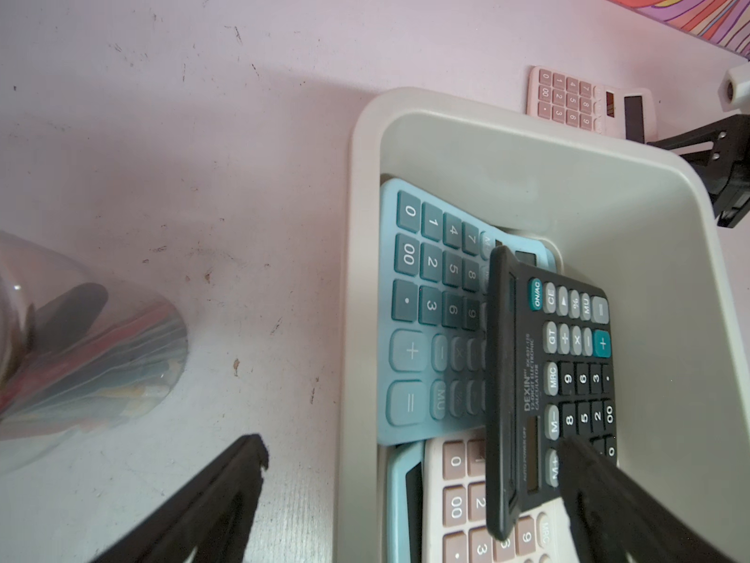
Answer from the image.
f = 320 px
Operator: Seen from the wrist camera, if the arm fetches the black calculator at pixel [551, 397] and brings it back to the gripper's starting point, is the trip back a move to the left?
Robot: yes
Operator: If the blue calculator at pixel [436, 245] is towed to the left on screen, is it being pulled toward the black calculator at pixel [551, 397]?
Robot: no
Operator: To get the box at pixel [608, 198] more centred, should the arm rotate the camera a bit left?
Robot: no
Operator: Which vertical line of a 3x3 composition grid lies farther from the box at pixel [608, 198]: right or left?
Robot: left
